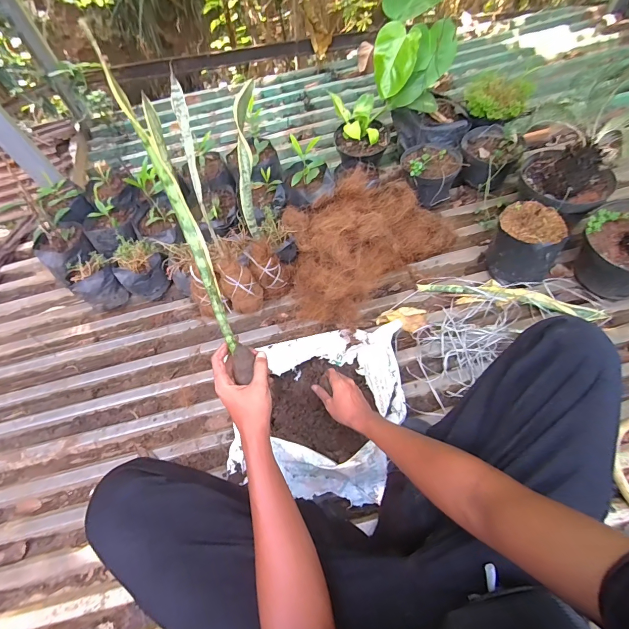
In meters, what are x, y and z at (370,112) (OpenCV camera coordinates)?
(0.165, -0.592, 1.044)

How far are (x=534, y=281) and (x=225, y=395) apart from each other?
0.791m

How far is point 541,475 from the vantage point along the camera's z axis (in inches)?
18.67

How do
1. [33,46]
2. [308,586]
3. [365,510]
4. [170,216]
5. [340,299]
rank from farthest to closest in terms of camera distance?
[33,46] > [170,216] > [340,299] > [365,510] > [308,586]

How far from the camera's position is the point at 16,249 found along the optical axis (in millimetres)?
1209

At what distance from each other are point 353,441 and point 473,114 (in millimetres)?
1011

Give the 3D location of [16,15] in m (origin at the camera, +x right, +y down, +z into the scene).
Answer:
(-1.024, -1.028, 1.225)

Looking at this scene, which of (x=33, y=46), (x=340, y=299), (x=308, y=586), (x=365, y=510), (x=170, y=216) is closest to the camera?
(x=308, y=586)

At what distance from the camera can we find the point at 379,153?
110.3 centimetres

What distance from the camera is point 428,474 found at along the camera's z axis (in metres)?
0.463

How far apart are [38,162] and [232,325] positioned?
80.5 cm

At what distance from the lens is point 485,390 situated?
0.519m

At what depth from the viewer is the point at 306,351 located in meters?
0.840

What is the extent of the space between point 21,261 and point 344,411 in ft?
3.991

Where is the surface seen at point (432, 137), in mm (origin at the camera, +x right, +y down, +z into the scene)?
(365, -547, 1098)

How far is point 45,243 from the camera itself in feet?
3.327

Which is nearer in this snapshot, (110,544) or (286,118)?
(110,544)

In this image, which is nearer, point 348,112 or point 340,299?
point 340,299

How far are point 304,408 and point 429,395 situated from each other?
0.290 metres

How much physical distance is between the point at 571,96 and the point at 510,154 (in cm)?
18.0

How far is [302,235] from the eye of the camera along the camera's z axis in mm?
976

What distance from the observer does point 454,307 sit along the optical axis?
0.904m

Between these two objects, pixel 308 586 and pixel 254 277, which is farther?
pixel 254 277
